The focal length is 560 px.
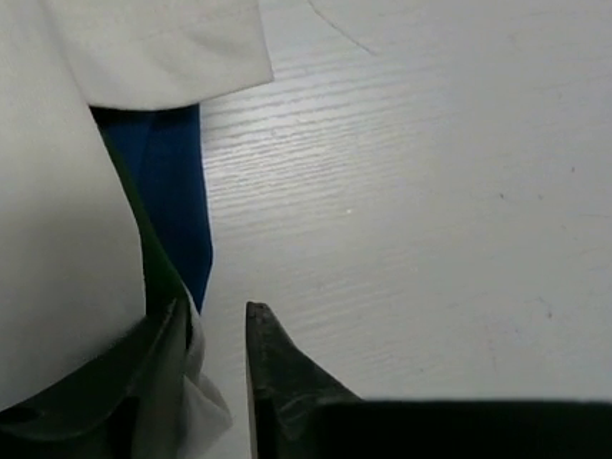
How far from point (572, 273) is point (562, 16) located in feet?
0.384

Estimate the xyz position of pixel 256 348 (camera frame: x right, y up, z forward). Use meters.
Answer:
(-0.010, -0.023, 0.106)

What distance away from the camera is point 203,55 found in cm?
14.7

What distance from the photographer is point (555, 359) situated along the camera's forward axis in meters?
0.275

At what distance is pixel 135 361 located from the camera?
9.6 cm

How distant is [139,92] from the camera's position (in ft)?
0.477

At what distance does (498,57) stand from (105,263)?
200 millimetres

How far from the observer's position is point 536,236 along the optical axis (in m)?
0.271

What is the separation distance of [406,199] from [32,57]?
165 mm

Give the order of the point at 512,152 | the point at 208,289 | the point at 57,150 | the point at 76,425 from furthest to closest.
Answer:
the point at 512,152
the point at 208,289
the point at 57,150
the point at 76,425

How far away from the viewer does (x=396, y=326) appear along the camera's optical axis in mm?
254

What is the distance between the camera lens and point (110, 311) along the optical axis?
146mm

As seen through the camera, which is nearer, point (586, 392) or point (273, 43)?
point (273, 43)

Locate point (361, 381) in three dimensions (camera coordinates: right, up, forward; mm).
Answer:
(24, -67, 250)

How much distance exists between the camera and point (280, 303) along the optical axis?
0.787 ft

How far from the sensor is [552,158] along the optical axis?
271mm

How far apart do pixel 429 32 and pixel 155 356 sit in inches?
8.06

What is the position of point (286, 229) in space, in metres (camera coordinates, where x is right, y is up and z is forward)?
(-0.009, 0.000, 0.240)

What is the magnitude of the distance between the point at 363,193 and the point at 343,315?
53 mm

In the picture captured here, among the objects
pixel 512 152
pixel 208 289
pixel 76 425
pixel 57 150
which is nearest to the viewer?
pixel 76 425

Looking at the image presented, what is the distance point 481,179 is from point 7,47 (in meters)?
0.200

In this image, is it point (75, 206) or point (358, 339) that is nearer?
point (75, 206)

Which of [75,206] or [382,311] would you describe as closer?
[75,206]
